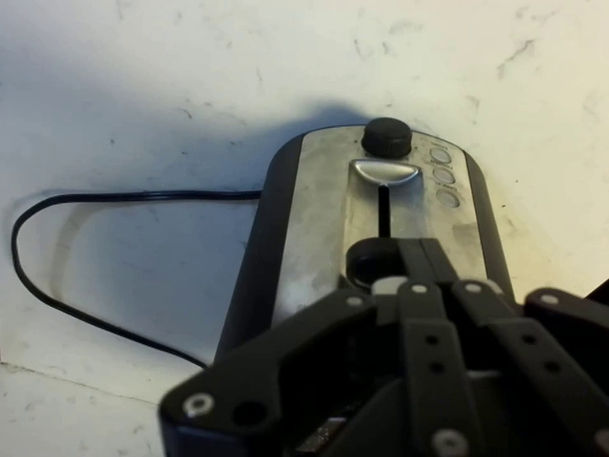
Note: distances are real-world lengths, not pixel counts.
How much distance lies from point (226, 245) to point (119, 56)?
164 mm

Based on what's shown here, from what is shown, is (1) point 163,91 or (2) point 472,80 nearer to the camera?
(2) point 472,80

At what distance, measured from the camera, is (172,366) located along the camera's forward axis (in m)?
0.525

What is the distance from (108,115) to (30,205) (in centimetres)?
12.3

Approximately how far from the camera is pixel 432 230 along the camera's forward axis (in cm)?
21.9

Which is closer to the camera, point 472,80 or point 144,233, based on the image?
point 472,80

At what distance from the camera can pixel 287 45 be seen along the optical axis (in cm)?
27.9

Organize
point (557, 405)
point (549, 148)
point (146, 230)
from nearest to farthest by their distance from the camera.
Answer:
point (557, 405)
point (549, 148)
point (146, 230)

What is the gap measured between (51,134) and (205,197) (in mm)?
113

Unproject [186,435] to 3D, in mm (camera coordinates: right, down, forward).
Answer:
(-20, 35, 81)

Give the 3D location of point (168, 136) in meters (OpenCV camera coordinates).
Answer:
(-0.094, -0.064, 0.332)

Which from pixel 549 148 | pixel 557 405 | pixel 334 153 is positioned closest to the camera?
pixel 557 405

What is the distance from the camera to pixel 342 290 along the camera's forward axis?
0.401ft

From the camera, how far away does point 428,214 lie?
0.749 feet

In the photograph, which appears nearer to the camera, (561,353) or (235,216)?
(561,353)

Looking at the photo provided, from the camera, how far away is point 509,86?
276mm

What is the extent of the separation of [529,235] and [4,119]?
15.39 inches

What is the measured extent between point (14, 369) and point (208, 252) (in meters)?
0.328

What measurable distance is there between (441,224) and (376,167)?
0.053 m

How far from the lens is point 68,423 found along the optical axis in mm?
544

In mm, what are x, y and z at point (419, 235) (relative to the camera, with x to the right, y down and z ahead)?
(55, 3, 219)

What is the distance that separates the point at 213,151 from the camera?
335 millimetres

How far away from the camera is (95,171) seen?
1.182 feet
